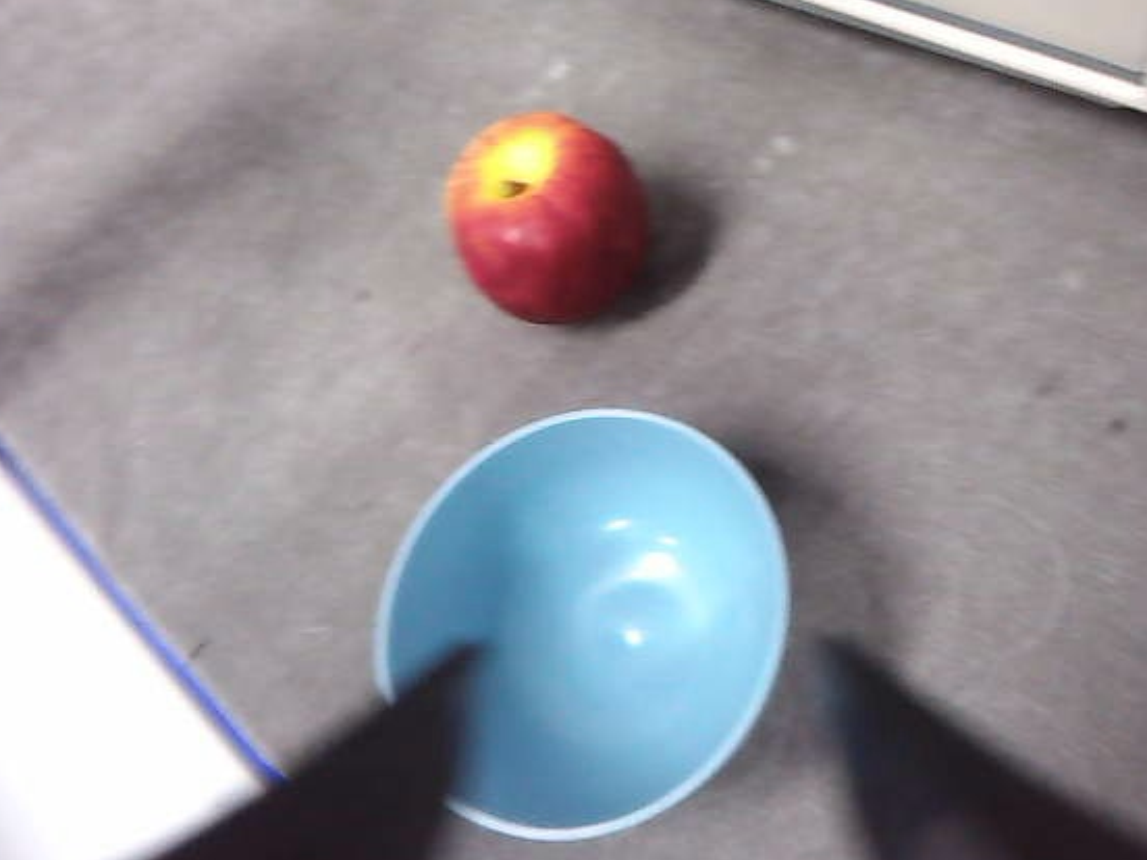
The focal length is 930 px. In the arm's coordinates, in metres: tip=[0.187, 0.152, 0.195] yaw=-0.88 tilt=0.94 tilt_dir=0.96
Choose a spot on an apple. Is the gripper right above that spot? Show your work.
Apple: at (545, 196)
Spot straight below the gripper: (850, 837)
Error right in the image ≈ -0.074 m
Error up in the image ≈ 0.199 m
Image right, in the arm's axes = (cos(yaw), sin(yaw)) = (cos(-0.88), sin(-0.88)) = (0.637, -0.771)
Image up, in the arm's axes = (-sin(yaw), cos(yaw)) = (0.771, 0.637)
Move = error right · image right + error up · image up = -0.074 · (0.637, -0.771) + 0.199 · (0.771, 0.637) = (0.106, 0.184) m
Goal = tip + move = (0.187, 0.152) + (0.106, 0.184) = (0.293, 0.336) m
Length of the move = √(0.106² + 0.184²) = 0.212 m
Lined up (within 0.02 m)? 0.212 ≥ 0.02, so no
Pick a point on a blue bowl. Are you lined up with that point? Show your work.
Blue bowl: at (605, 549)
Spot straight below the gripper: (850, 837)
Error right in the image ≈ -0.069 m
Error up in the image ≈ 0.089 m
Image right, in the arm's axes = (cos(yaw), sin(yaw)) = (cos(-0.88), sin(-0.88)) = (0.637, -0.771)
Image up, in the arm's axes = (-sin(yaw), cos(yaw)) = (0.771, 0.637)
Move = error right · image right + error up · image up = -0.069 · (0.637, -0.771) + 0.089 · (0.771, 0.637) = (0.025, 0.110) m
Goal = tip + move = (0.187, 0.152) + (0.025, 0.110) = (0.212, 0.262) m
Length of the move = √(0.025² + 0.110²) = 0.113 m
Lined up (within 0.02 m)? 0.113 ≥ 0.02, so no
